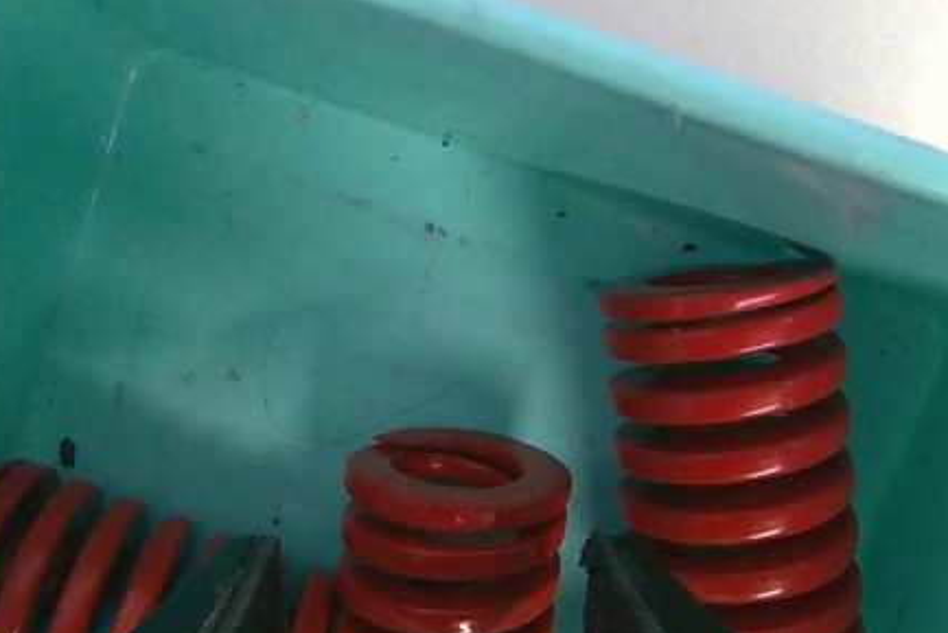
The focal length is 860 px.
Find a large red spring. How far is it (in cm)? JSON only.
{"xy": [456, 515], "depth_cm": 10.0}
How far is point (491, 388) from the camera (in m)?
0.128
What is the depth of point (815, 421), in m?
0.101
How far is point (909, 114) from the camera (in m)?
0.123
